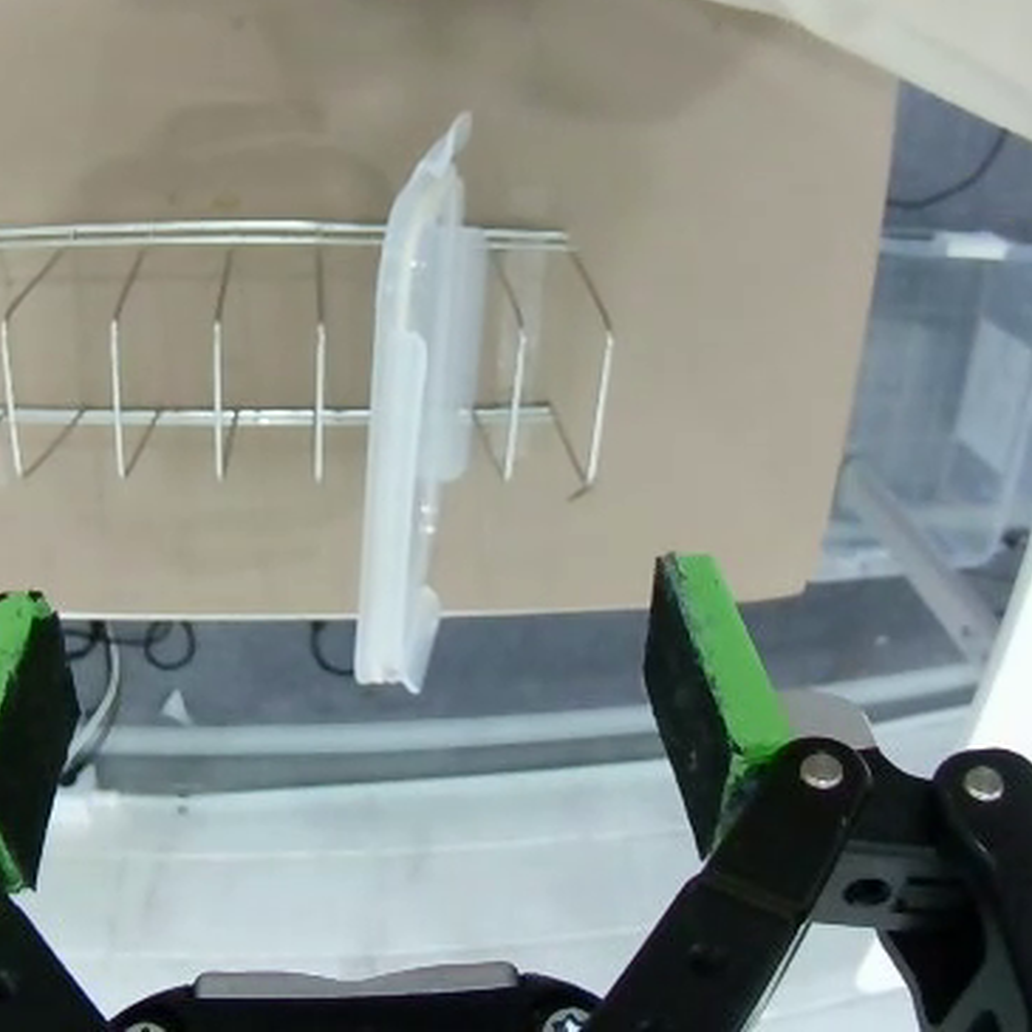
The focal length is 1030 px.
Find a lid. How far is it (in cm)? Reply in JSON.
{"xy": [434, 255], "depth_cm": 31.6}
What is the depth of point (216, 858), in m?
1.527
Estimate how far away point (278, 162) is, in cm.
43.9
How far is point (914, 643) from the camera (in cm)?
172.1
